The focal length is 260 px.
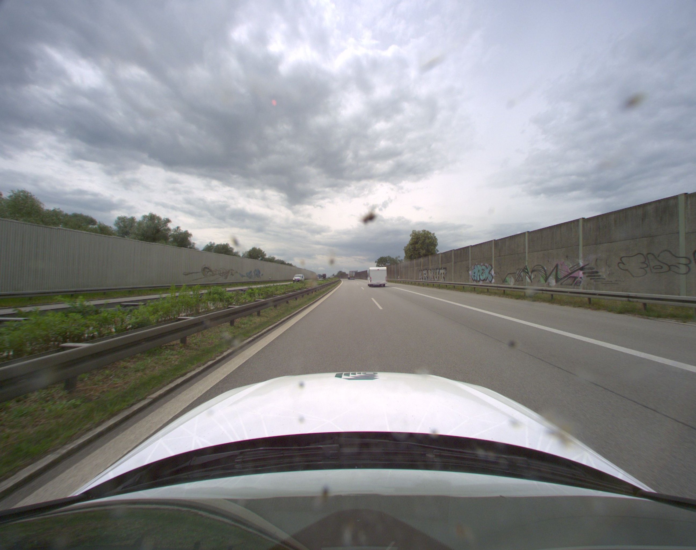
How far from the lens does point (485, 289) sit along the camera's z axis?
66.7 ft

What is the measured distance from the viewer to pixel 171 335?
4328 mm

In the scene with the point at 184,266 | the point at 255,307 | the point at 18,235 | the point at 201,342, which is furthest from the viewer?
the point at 184,266

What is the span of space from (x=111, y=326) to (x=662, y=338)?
1086 centimetres

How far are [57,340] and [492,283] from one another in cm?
2399

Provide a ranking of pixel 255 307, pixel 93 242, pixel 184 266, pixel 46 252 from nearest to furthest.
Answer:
pixel 255 307, pixel 46 252, pixel 93 242, pixel 184 266

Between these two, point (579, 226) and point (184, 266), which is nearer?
point (579, 226)

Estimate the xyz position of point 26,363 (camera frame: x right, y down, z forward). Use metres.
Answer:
(-2.94, 0.80, 2.34)

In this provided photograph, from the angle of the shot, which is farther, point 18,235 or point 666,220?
point 18,235

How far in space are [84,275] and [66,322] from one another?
827 inches

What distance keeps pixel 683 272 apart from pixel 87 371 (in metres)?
16.4

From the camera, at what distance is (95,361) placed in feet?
9.96

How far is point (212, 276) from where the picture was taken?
34509mm

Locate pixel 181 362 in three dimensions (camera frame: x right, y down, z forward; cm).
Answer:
(-285, 145, 432)

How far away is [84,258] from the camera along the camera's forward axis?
18364 millimetres

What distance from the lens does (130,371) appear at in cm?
382

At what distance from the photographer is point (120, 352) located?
334 cm

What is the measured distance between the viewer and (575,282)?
13.9 m

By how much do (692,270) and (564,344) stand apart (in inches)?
342

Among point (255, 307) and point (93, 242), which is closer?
point (255, 307)

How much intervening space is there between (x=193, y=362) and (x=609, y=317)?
1175 cm

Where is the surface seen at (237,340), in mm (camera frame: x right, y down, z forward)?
(-2597, 1502, 5866)

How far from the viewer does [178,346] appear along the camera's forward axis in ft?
16.6
